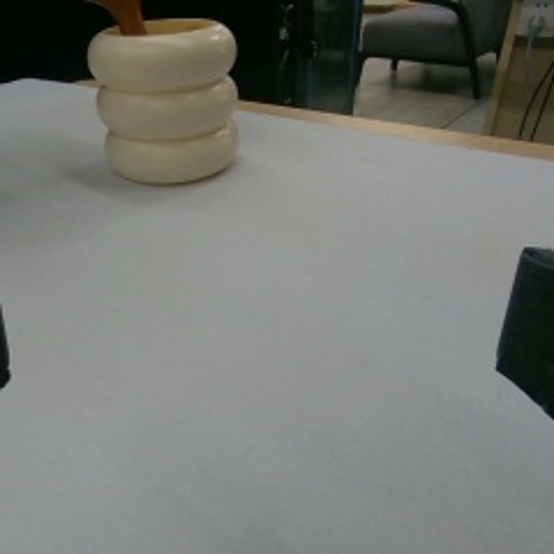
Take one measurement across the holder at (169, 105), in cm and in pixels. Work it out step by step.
Actual span ~ 9.7 cm
Opposite edges: (98, 92), (236, 92)
Span in the image = 236 - 98 = 138 px
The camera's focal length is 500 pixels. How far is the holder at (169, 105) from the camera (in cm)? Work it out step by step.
Depth = focal length * actual span / span in the image = 500 * 9.7 / 138 = 35.1 cm
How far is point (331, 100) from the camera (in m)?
1.922
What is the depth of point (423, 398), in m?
0.184
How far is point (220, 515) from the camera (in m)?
0.151
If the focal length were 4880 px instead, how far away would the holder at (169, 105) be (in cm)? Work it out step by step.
Depth = focal length * actual span / span in the image = 4880 * 9.7 / 138 = 343.0 cm
